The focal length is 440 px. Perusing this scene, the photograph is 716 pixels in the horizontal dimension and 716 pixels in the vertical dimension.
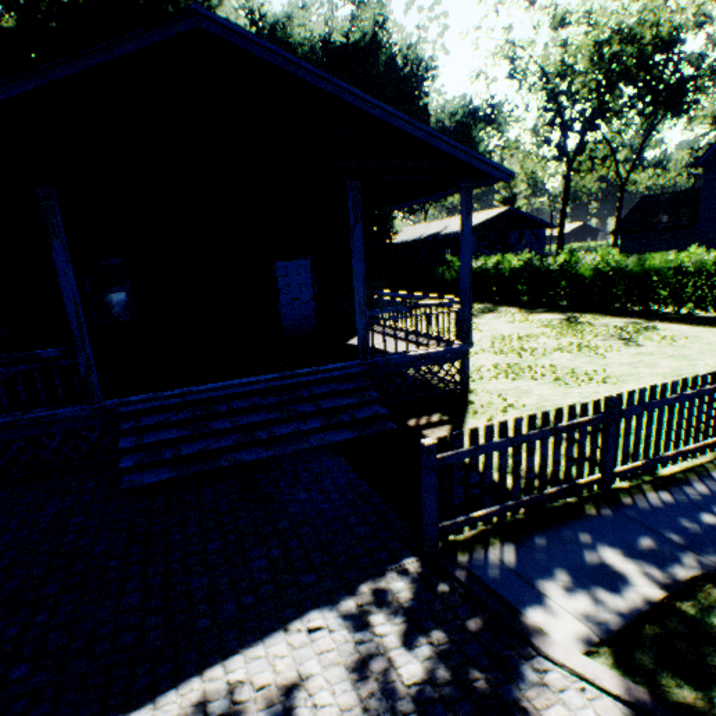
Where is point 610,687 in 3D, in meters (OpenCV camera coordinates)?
(1.75, 2.30, 3.05)

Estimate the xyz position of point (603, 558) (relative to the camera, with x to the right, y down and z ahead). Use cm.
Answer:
(239, 198, 434)

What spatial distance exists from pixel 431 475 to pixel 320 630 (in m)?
1.74

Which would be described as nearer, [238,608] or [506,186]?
[238,608]

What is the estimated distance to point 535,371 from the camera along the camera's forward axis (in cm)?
1114

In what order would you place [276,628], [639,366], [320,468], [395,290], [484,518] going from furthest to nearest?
[395,290]
[639,366]
[320,468]
[484,518]
[276,628]

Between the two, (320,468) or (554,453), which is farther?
(320,468)

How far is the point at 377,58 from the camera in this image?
134ft

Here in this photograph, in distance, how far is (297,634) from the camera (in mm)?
3708

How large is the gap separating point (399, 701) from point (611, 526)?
3.08m

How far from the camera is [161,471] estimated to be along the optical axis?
21.8ft

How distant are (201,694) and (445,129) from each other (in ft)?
152

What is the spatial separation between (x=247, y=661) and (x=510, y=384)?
334 inches

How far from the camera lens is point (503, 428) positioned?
4.83m

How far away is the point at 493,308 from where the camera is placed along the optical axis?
2377 cm

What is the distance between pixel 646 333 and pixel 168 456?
15.1 meters

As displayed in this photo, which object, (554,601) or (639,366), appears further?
(639,366)

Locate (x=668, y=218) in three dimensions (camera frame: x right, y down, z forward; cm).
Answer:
(1993, -893, 2975)

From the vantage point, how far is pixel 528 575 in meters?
4.18

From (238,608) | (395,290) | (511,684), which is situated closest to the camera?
(511,684)

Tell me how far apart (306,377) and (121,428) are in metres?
3.29

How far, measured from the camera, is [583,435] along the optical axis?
5343 millimetres

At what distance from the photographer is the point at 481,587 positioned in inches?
159
